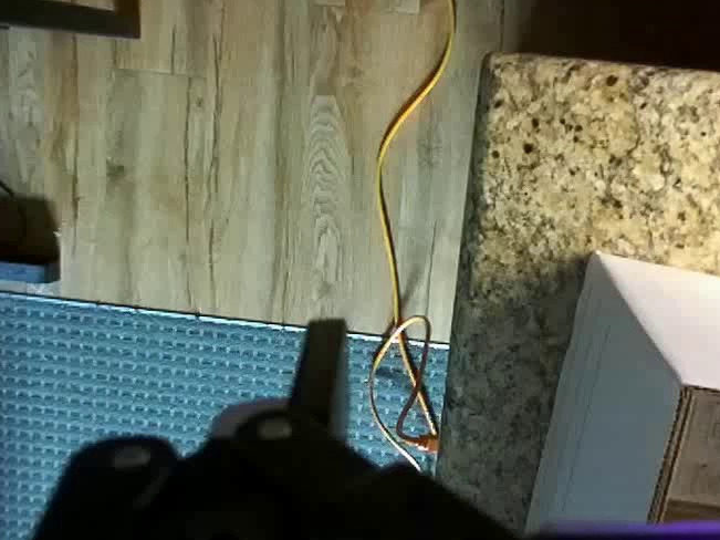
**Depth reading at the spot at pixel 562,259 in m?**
roughly 0.55 metres

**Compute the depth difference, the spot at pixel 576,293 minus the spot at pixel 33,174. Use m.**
roughly -0.98 metres

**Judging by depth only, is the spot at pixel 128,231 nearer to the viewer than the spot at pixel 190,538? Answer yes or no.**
no

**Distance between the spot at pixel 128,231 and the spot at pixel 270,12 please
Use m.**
roughly 0.47 metres

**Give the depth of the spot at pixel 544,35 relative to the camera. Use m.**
roughly 1.33 metres

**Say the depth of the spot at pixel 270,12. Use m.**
roughly 1.41 metres

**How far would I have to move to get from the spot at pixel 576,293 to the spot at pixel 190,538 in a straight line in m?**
roughly 0.47 metres

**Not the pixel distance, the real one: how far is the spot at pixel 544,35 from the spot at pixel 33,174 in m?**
roughly 0.94 metres

